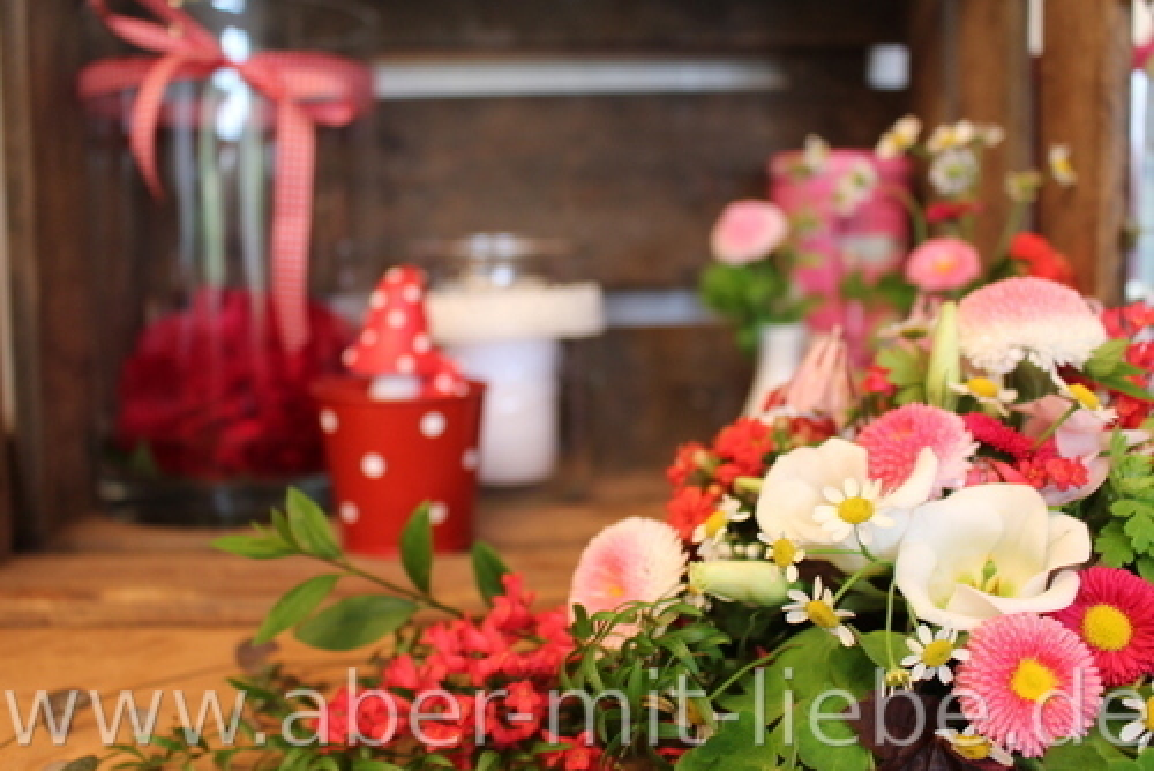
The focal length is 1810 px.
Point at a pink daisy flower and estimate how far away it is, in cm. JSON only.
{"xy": [1028, 684], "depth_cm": 55.8}
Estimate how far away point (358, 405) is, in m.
0.80
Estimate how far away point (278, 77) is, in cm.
85.1
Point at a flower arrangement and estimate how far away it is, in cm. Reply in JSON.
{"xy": [753, 268], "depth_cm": 91.1}
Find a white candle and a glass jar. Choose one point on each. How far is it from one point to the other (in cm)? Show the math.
White candle: pixel (515, 407), depth ≈ 89.8 cm
Glass jar: pixel (518, 345), depth ≈ 89.4 cm
Difference in the image plane ≈ 3.1 cm
Depth difference = 89.8 - 89.4 = 0.4 cm
Straight-line distance = √(difference in the image plane² + depth difference²) = √(3.1² + 0.4²) = 3.1 cm
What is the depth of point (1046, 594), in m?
0.57
